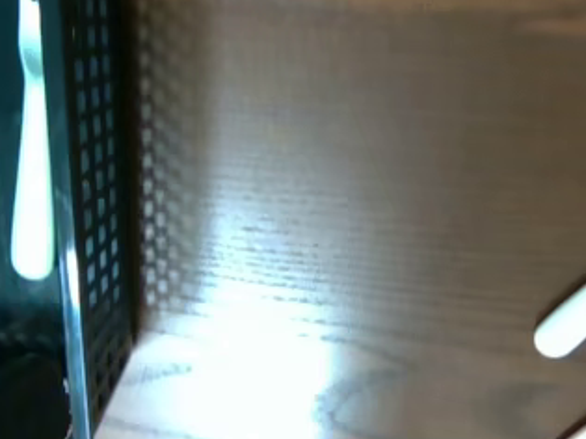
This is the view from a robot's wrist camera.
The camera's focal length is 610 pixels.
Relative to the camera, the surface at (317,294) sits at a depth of 32 cm.
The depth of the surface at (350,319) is 32 cm.
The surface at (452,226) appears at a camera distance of 29 cm.
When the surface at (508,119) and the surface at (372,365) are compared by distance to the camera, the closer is the surface at (508,119).
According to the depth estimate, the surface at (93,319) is 27 cm from the camera.
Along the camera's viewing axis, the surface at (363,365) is 33 cm out.
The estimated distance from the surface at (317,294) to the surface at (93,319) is 11 cm.
